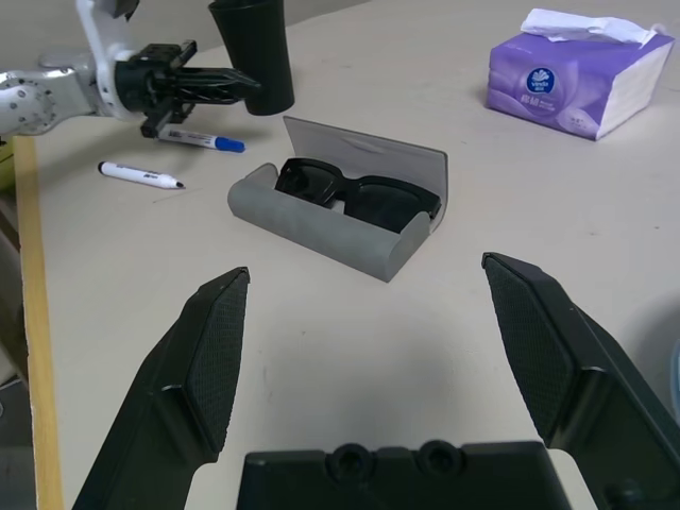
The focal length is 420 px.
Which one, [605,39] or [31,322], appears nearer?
[31,322]

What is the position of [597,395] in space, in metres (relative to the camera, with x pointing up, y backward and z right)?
(-0.026, -0.076, 0.049)

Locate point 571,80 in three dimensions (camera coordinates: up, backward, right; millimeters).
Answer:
(151, -355, 203)

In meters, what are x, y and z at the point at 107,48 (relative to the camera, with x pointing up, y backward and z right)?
(0.179, -0.356, -0.196)

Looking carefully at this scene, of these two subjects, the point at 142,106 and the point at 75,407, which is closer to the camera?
the point at 75,407

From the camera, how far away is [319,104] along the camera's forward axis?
0.508 m

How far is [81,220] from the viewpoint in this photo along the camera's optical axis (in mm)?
382

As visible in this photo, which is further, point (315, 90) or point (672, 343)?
point (315, 90)

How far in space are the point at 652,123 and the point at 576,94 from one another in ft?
0.287

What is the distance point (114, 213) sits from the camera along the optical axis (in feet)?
1.263

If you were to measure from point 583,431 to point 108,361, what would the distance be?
0.255 meters

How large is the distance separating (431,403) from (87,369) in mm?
202

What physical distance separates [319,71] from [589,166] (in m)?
0.390

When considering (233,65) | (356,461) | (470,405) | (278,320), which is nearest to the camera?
(356,461)

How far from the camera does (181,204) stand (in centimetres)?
38.1

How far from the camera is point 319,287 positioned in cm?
27.8

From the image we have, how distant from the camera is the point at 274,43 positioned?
457 mm

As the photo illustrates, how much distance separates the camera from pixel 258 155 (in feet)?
1.418

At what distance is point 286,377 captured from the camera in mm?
228

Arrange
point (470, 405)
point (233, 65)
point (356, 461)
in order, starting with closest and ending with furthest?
1. point (356, 461)
2. point (470, 405)
3. point (233, 65)

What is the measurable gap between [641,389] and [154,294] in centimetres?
28.6

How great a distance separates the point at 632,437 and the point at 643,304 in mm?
208

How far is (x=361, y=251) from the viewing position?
27.1 cm
